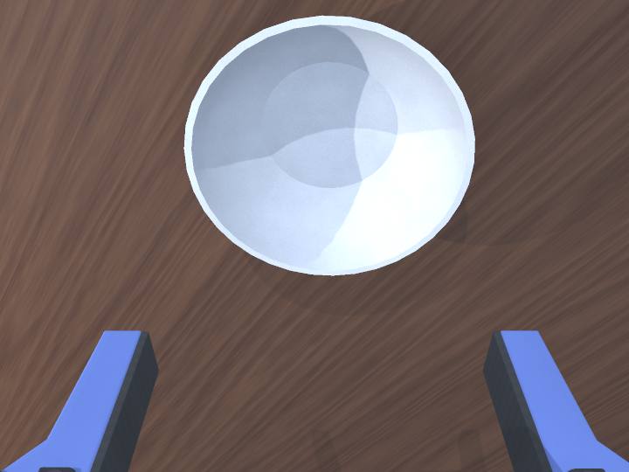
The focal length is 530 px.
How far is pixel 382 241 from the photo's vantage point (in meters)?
0.257

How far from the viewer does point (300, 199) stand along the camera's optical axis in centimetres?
26.7

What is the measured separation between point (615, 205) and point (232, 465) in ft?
1.114

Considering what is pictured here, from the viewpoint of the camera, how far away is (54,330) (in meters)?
0.346

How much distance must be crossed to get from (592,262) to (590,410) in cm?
13.8

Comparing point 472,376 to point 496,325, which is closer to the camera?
point 496,325

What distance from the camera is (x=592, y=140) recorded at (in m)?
0.252

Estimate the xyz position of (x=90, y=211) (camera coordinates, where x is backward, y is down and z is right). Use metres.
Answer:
(-0.288, -0.013, -0.121)

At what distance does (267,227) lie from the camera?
0.260m

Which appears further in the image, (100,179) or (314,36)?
(100,179)

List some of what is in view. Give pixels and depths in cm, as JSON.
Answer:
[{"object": "bowl", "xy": [329, 145], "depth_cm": 25.4}]

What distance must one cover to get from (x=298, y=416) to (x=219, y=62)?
0.907ft

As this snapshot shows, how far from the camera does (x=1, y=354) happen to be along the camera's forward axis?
36.2 cm

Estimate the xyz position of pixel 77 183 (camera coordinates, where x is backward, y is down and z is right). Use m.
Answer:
(-0.278, -0.028, -0.124)

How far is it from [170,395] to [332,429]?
4.78 inches

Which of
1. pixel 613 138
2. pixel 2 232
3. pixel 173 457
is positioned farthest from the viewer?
pixel 173 457

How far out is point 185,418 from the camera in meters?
0.398

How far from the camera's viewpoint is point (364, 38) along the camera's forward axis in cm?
20.9
